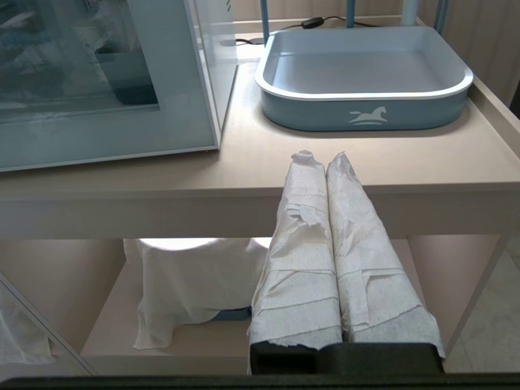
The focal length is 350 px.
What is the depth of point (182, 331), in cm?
83.1
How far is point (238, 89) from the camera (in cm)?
66.0
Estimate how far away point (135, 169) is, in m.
0.490
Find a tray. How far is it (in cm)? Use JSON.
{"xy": [349, 79], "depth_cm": 69.8}
